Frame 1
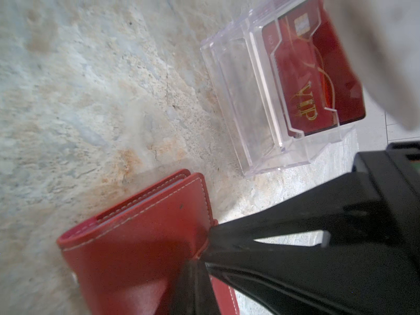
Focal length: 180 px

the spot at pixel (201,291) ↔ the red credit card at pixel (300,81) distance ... 15 cm.
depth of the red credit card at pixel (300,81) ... 15 cm.
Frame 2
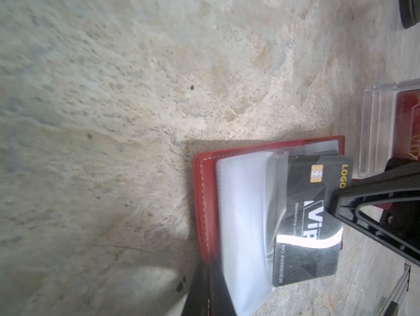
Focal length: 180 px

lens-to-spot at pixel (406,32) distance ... 32 cm.
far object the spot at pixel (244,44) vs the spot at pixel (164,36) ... The spot at pixel (244,44).
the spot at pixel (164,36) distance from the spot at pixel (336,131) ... 18 cm.
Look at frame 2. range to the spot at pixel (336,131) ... 18 cm.
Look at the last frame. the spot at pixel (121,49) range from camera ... 7 cm.
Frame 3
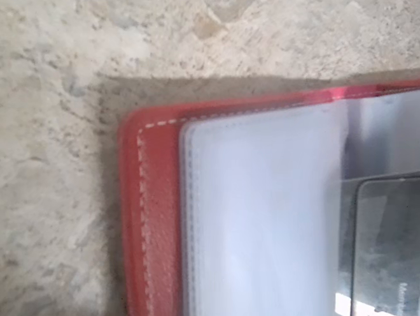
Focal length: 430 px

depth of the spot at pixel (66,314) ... 8 cm.
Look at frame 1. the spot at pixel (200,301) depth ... 6 cm.
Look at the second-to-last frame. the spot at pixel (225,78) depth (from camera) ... 10 cm.
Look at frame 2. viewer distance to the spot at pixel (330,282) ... 20 cm.
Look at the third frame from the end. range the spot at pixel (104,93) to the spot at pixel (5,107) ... 3 cm.
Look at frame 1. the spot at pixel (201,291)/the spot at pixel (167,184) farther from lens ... The spot at pixel (167,184).
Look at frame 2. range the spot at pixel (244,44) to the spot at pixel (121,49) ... 7 cm.
